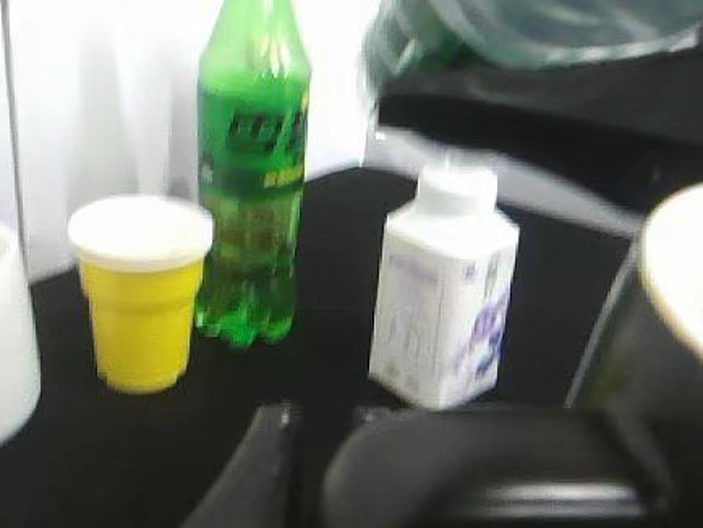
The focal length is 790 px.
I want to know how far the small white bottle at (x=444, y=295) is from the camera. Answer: 392 mm
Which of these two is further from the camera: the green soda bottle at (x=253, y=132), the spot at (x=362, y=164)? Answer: the spot at (x=362, y=164)
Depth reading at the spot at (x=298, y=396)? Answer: 422 mm
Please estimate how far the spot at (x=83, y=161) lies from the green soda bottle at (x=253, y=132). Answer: 176 mm
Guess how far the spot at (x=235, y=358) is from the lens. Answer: 448 mm
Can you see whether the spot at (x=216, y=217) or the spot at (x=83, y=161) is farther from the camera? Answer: the spot at (x=83, y=161)
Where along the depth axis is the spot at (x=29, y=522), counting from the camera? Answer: 322 mm
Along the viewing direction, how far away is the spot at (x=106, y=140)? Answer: 534 mm
